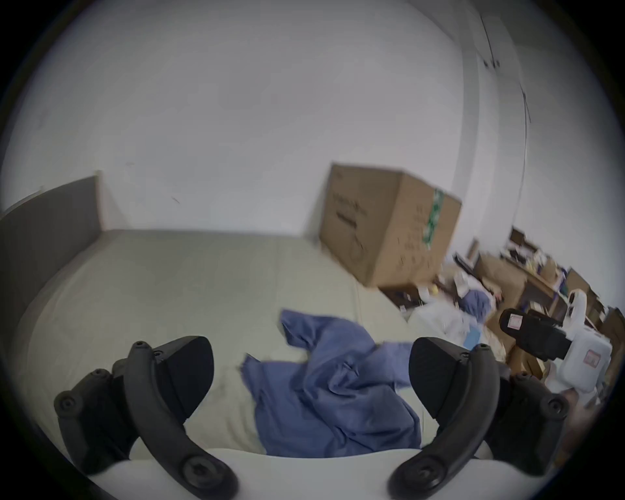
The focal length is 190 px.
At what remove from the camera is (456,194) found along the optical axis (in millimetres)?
1650

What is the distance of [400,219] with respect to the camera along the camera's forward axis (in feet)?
2.17

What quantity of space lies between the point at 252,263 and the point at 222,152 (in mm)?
643

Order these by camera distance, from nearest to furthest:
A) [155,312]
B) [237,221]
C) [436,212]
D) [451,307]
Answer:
[155,312] < [451,307] < [436,212] < [237,221]

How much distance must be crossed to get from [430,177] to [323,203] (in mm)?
1122

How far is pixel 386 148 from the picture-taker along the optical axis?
45.62 inches

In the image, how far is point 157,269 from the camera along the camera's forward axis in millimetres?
543

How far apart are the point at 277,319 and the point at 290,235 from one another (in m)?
0.73

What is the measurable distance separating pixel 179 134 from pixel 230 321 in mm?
998

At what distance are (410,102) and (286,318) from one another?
1711 millimetres

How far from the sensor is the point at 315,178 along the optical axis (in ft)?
3.61

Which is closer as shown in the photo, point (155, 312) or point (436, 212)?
point (155, 312)

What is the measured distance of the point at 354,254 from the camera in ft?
2.86

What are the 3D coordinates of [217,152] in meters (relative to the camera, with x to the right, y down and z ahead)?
(-0.519, -0.536, 0.834)

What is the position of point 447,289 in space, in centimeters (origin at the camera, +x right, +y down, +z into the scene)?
(74.4, 21.5, 83.7)

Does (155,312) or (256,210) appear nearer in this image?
(155,312)

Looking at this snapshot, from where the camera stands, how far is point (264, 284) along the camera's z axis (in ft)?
2.11

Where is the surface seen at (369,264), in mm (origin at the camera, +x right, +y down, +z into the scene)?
(242, 57, 763)

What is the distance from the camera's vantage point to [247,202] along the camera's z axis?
1.02 metres

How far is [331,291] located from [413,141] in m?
1.39

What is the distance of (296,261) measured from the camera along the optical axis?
861 millimetres

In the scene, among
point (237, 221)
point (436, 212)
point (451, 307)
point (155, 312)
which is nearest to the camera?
point (155, 312)

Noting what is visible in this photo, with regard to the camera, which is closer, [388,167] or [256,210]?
[256,210]
